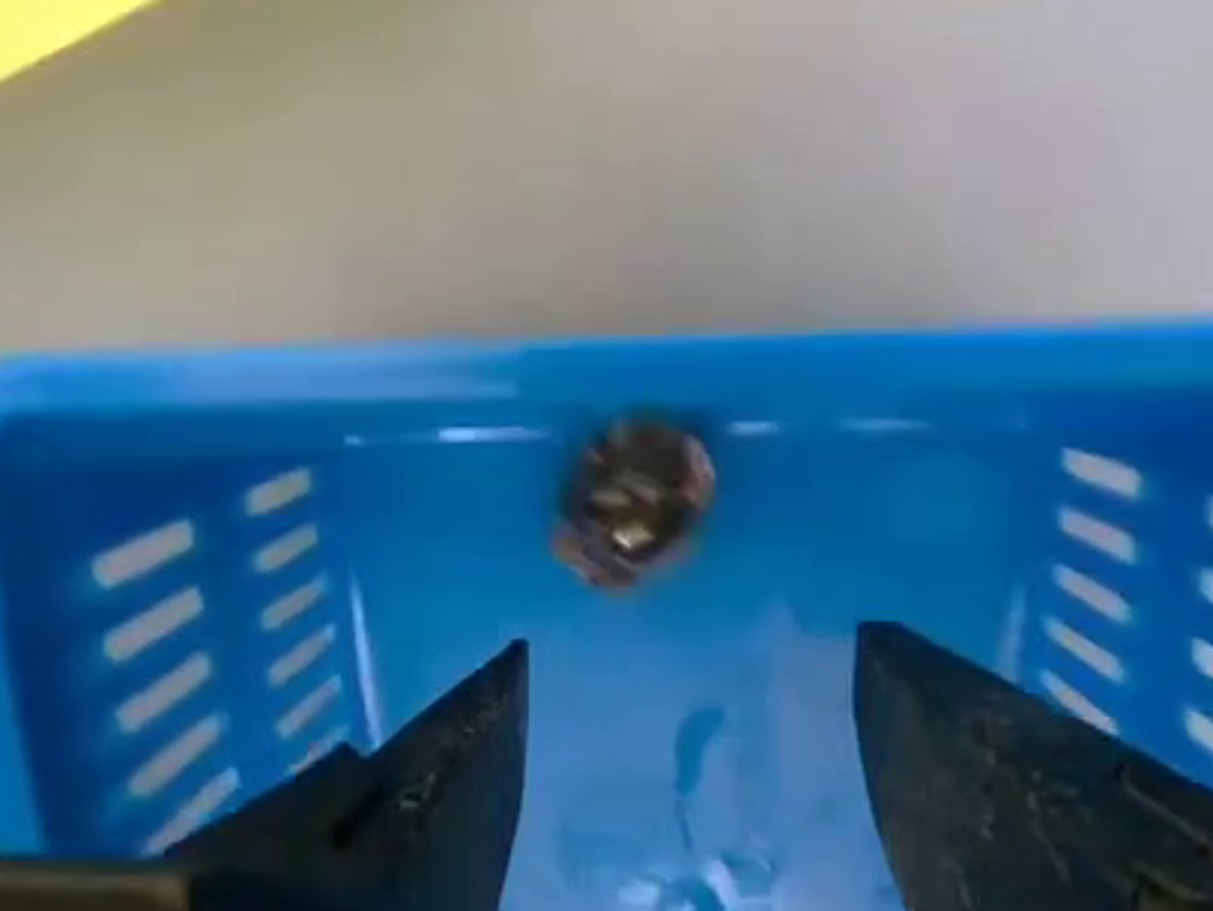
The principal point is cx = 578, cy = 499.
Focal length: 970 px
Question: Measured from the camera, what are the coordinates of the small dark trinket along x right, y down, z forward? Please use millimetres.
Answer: (7, -1, 113)

